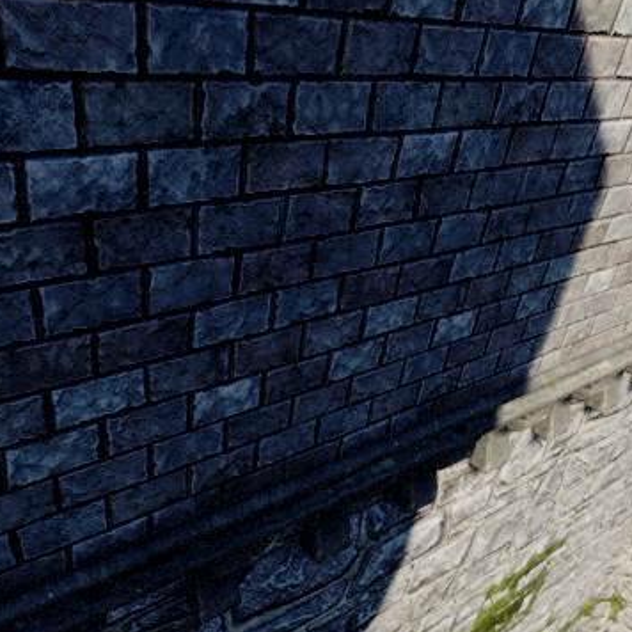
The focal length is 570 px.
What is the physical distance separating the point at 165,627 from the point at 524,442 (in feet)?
13.6

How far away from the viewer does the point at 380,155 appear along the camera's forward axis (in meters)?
2.40

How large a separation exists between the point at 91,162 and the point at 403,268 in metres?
1.60

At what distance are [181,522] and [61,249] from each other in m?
1.43

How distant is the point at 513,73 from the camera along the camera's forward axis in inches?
109

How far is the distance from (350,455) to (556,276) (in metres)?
1.75

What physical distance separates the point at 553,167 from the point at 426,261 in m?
0.92

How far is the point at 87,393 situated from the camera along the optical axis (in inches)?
74.0

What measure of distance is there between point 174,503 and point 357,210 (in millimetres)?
1474

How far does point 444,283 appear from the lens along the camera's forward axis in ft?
10.1

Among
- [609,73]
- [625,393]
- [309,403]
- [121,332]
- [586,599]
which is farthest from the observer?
[586,599]

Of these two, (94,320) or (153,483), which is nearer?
(94,320)

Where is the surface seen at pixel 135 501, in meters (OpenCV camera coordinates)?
(-0.75, 0.78, 2.23)

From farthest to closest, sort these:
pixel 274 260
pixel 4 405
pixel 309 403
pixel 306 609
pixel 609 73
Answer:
pixel 306 609
pixel 609 73
pixel 309 403
pixel 274 260
pixel 4 405

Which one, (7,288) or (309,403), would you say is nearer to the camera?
(7,288)

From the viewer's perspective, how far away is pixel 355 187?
2381 mm

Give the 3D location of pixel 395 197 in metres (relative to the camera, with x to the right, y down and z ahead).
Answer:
(0.31, -0.48, 2.56)

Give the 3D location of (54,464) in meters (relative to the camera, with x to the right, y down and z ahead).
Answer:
(-0.95, 0.54, 1.89)

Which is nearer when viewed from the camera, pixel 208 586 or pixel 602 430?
pixel 208 586

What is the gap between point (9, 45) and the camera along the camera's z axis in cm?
137

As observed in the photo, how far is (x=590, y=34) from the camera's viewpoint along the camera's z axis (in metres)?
3.02

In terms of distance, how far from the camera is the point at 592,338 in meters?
4.66

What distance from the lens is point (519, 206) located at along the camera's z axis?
3.24 meters
